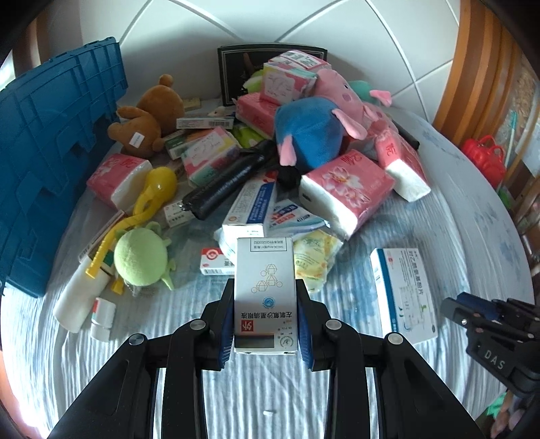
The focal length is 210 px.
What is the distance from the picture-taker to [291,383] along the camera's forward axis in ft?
0.528

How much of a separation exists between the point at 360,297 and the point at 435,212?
9.41 inches

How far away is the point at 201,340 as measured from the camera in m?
0.071

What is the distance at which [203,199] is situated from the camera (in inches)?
9.20

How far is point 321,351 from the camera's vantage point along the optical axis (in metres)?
0.067

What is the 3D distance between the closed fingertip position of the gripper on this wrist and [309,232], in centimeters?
11.1

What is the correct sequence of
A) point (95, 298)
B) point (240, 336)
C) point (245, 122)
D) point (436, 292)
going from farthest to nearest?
point (245, 122) → point (436, 292) → point (95, 298) → point (240, 336)

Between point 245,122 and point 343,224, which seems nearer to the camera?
point 343,224

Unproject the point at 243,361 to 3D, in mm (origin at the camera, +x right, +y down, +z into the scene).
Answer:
(-22, 128, 175)

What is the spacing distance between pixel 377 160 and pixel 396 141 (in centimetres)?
5.2

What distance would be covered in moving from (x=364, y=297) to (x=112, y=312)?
0.967ft

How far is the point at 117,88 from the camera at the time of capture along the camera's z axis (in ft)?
1.077

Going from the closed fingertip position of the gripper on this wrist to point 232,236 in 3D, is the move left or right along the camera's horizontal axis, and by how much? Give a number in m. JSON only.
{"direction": "left", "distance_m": 0.032}

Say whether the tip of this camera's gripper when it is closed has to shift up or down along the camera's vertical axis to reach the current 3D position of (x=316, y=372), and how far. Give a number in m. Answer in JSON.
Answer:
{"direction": "down", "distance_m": 0.104}

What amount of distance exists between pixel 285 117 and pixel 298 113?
18 millimetres

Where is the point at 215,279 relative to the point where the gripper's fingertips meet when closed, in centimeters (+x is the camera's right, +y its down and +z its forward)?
(-5.6, 2.0, 9.5)

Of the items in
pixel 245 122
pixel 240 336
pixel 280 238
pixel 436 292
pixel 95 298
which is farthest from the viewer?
pixel 245 122

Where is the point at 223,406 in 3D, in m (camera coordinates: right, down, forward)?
(-0.041, 0.169, 0.146)

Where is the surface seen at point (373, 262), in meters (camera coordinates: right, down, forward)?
(0.129, 0.039, 0.227)

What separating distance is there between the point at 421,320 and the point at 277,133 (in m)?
0.299

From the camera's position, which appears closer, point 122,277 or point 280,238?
point 280,238

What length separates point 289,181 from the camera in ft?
0.866

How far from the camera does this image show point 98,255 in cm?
18.6

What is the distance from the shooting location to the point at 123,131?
0.283 meters

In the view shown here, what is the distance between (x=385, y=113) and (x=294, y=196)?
385 millimetres

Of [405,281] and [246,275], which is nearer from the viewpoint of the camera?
[246,275]

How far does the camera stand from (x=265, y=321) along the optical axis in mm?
92
